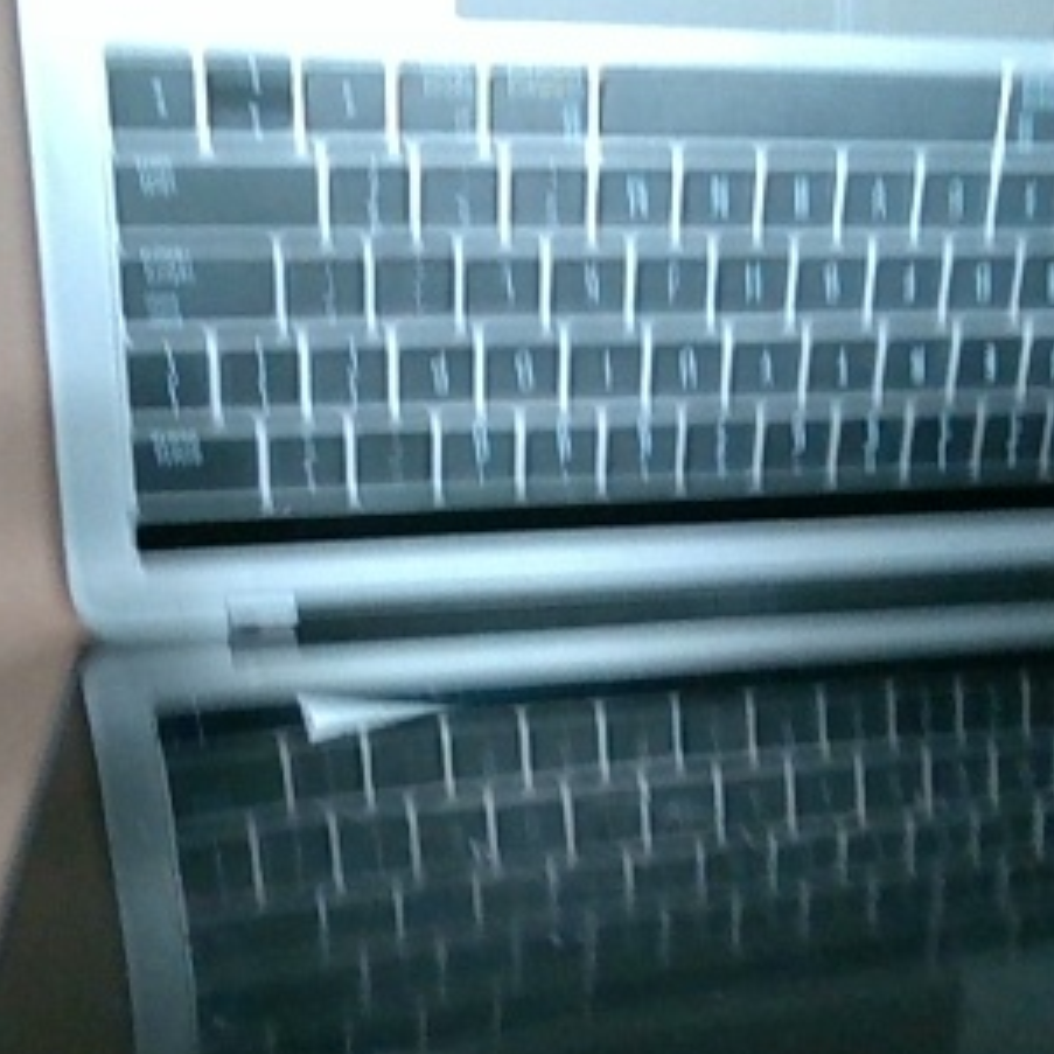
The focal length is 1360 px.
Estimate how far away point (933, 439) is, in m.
0.32
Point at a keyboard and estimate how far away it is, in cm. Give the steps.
Pixel: (498, 295)
Edge pixels: (700, 505), (709, 68)
Size in pixels = sqrt((709 - 700)^2 + (505 - 68)^2) = 437 px
Real size: about 9.5 cm
Depth = focal length * real size / size in pixels = 1360 * 9.5 / 437 = 29.6 cm
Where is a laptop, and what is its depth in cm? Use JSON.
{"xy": [688, 250], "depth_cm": 29.6}
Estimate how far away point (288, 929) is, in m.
0.17
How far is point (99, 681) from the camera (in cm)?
28.0
